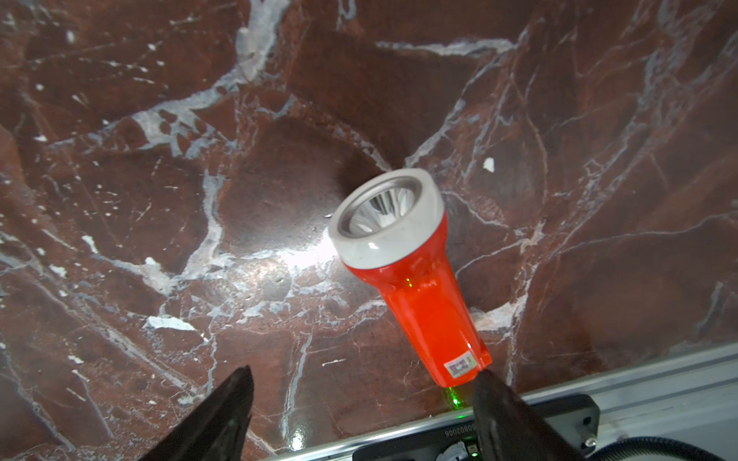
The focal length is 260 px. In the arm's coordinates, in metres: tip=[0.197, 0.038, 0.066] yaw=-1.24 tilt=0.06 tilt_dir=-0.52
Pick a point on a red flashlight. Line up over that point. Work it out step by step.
Red flashlight: pixel (388, 228)
Where the gripper would land: (357, 276)
Offset right in the picture ≈ 0.010 m
Offset up in the picture ≈ 0.048 m
Picture right, in the arm's axes = (cos(yaw), sin(yaw)) = (cos(-1.24), sin(-1.24)) = (0.325, -0.946)
Picture up, in the arm's axes = (-sin(yaw), cos(yaw)) = (0.946, 0.325)
Move = offset right * picture right + offset up * picture up = 0.010 * (0.325, -0.946) + 0.048 * (0.946, 0.325) = (0.049, 0.006) m
Target = tip + move = (0.197, 0.038) + (0.049, 0.006) = (0.246, 0.044) m
Distance to move = sqrt(0.049^2 + 0.006^2) = 0.049 m
Lined up before the move (within 0.02 m)? 0.049 >= 0.02, so no
